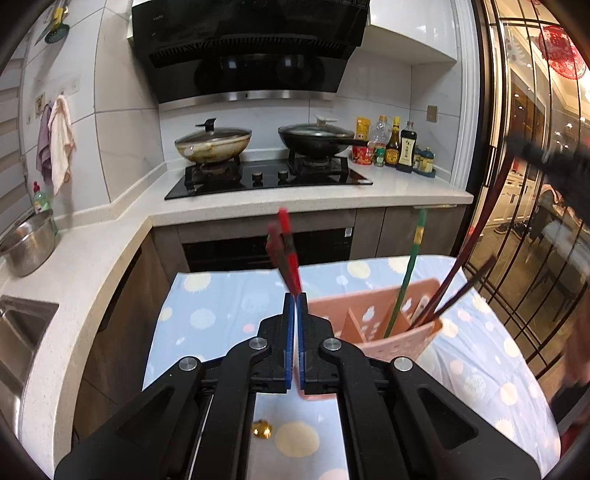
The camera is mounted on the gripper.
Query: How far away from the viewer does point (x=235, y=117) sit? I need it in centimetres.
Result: 99.5 cm
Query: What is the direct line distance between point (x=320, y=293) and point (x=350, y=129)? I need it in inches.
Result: 41.6 in
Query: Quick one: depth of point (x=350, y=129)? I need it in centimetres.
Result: 114.4 cm
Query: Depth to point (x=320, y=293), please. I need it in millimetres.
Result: 417 mm
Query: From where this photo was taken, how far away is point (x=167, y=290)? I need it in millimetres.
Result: 707 mm
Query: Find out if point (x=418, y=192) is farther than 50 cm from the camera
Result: yep
